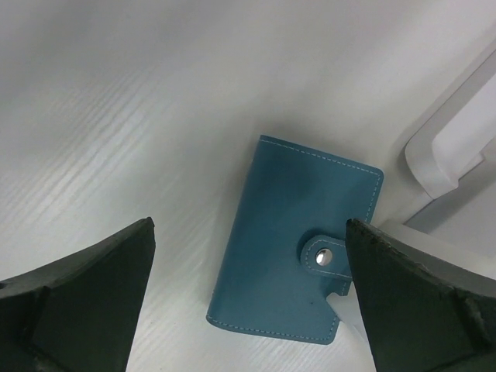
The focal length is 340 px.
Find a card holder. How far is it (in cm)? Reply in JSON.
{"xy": [310, 189], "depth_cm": 17.5}
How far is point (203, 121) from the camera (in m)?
0.176
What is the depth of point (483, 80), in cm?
19.5
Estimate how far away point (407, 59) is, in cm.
19.8
